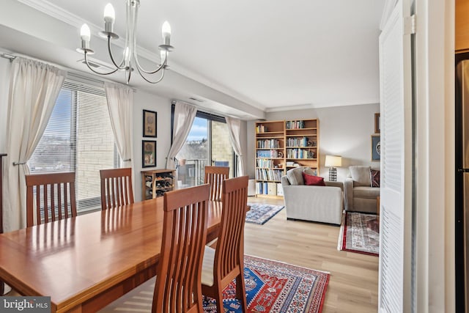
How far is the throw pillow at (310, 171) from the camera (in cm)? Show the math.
Opposite edges: (303, 169), (316, 172)
True span ~ 30.0 cm
Span in the image = sqrt((316 - 303)**2 + (172 - 169)**2) = 13 px
Focal length ~ 240 px
Depth = focal length * true span / span in the image = 240 * 30.0 / 13 = 553.8 cm
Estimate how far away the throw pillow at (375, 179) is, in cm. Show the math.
Opposite edges: (374, 169), (374, 187)
True span ~ 38.8 cm
Span in the image = 187 - 169 = 18 px
Depth = focal length * true span / span in the image = 240 * 38.8 / 18 = 517.3 cm
